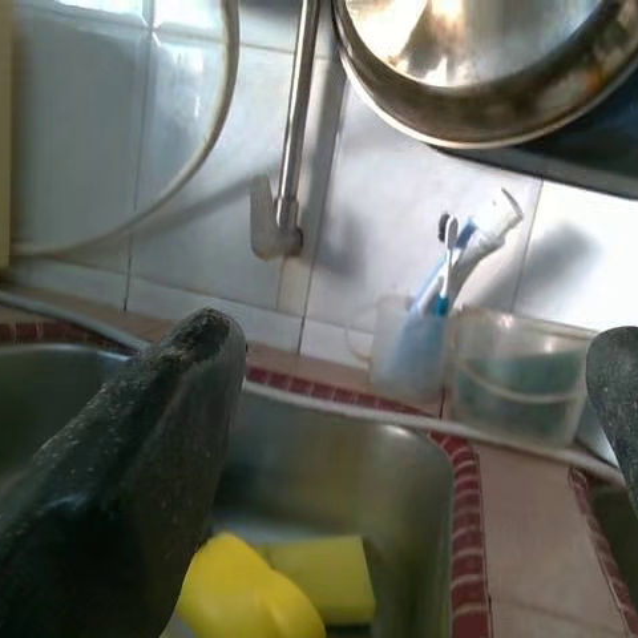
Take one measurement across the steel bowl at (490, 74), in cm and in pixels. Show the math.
True size ≈ 21.3 cm
Opposite edges: (348, 74), (626, 74)
Apparent size = 626 − 348 = 278 px
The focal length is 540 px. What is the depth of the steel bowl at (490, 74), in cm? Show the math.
Distance from the camera = focal length × true size ÷ apparent size = 540 × 21.3 ÷ 278 = 41.4 cm
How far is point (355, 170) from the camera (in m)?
0.484
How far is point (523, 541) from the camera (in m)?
0.291
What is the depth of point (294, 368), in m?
0.482
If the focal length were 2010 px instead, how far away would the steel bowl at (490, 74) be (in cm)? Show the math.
Distance from the camera = focal length × true size ÷ apparent size = 2010 × 21.3 ÷ 278 = 154.0 cm
